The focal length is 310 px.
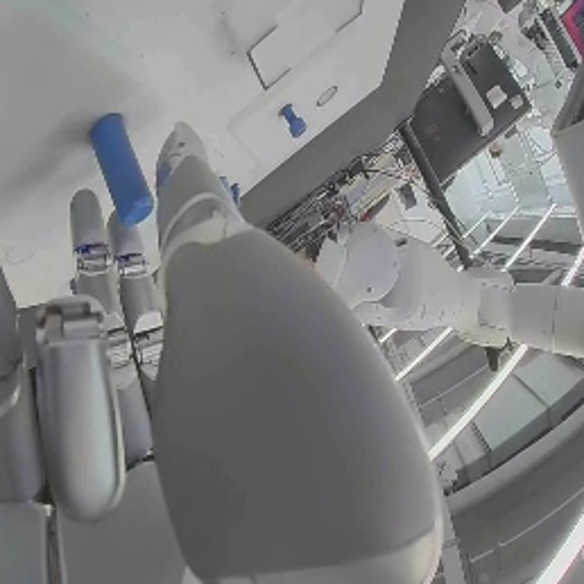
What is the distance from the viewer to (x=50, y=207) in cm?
13.2

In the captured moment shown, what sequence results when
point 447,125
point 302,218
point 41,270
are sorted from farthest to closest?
point 447,125
point 302,218
point 41,270

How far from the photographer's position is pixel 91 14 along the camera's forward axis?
68 millimetres

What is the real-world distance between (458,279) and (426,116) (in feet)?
3.481

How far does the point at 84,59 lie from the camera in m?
0.080

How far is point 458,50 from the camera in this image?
3.888ft

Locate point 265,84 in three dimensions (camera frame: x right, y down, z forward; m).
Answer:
(-0.011, -0.089, 0.150)

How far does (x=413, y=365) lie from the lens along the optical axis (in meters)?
4.863

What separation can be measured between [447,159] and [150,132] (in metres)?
1.444

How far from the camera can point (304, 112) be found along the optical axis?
0.257 m

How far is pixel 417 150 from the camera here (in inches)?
26.79

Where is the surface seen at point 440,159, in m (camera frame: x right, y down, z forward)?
(0.697, -0.463, 1.301)

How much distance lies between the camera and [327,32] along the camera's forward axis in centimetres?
14.3

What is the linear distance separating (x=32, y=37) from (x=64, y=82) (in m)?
0.023

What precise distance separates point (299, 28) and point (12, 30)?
0.123 m

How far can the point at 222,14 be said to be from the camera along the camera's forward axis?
109 millimetres

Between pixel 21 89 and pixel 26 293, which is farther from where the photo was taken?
pixel 26 293

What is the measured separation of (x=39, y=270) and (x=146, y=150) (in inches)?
4.93

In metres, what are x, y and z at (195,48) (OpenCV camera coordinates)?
(-0.040, -0.089, 0.117)

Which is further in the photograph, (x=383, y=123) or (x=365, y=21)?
(x=383, y=123)

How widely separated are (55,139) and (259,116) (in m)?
0.149

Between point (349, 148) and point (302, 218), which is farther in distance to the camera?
point (302, 218)

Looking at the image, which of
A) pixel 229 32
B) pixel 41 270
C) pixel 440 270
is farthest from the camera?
pixel 440 270
